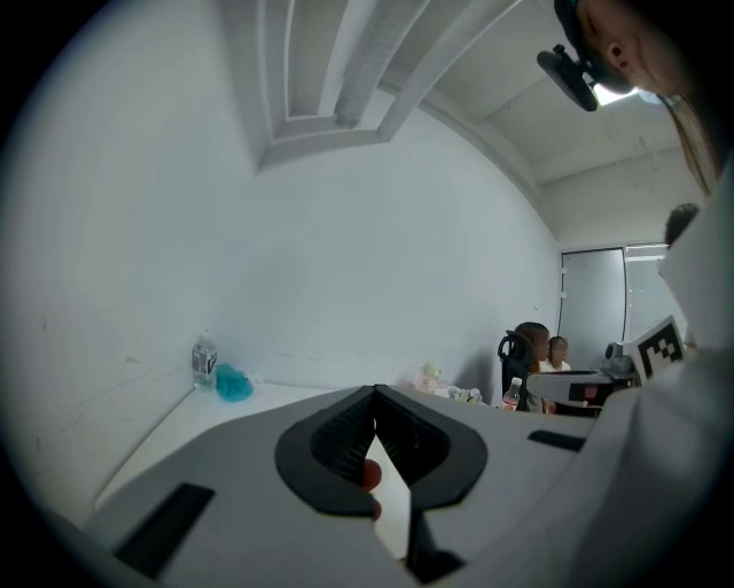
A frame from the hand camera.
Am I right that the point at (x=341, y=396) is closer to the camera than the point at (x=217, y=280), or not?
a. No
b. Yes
b. Yes
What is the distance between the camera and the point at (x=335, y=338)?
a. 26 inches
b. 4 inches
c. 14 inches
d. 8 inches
a. 26 inches
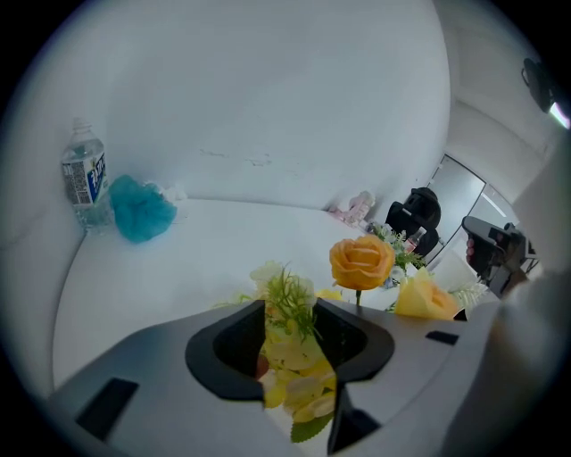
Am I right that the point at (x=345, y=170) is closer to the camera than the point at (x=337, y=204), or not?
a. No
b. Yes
b. Yes
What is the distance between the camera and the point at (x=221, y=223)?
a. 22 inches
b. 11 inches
b. 11 inches
